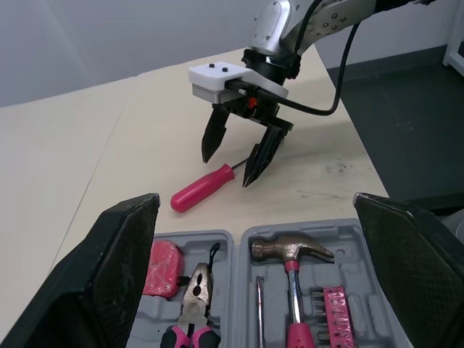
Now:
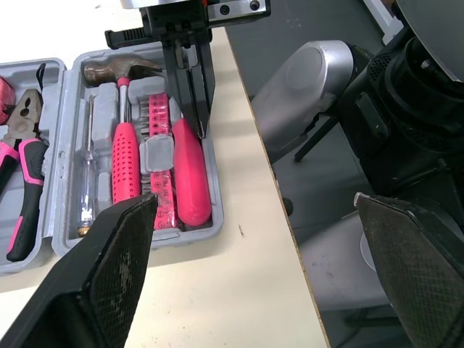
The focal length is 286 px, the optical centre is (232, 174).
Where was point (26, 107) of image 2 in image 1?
[198, 285]
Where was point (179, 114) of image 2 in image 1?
[365, 324]
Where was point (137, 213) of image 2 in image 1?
on the gripper
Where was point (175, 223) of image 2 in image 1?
out of view
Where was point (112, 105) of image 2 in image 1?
[283, 295]
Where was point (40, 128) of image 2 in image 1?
[212, 314]
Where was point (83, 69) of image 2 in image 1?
[251, 246]
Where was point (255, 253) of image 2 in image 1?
out of view
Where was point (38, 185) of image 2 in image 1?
out of view
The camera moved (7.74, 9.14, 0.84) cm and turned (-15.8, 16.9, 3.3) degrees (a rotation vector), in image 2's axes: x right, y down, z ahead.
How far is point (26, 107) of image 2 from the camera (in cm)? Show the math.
In image 1: (198, 285)
Lens distortion: small
Without the rotation = (198, 285) rotated by (15.8, -16.9, -3.3) degrees = (116, 210)
Disparity in y = 210 − 107 = 103 px
Pixels from centre = 210 − 174 = 36 px
Depth = (focal length × move down − pixels from centre × move ahead) ÷ disparity = (286 × 9.14 − 36 × 0.84) ÷ 103 = (2614.04 − 30.24) ÷ 103 = 2583.8 ÷ 103 = 25.1 cm
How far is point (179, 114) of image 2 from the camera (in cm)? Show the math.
In image 1: (365, 324)
Lens distortion: small
Without the rotation = (365, 324) rotated by (15.8, -16.9, -3.3) degrees = (270, 222)
Disparity in y = 222 − 114 = 108 px
Pixels from centre = 222 − 174 = 48 px
Depth = (focal length × move down − pixels from centre × move ahead) ÷ disparity = (286 × 9.14 − 48 × 0.84) ÷ 108 = (2614.04 − 40.32) ÷ 108 = 2573.72 ÷ 108 = 23.8 cm
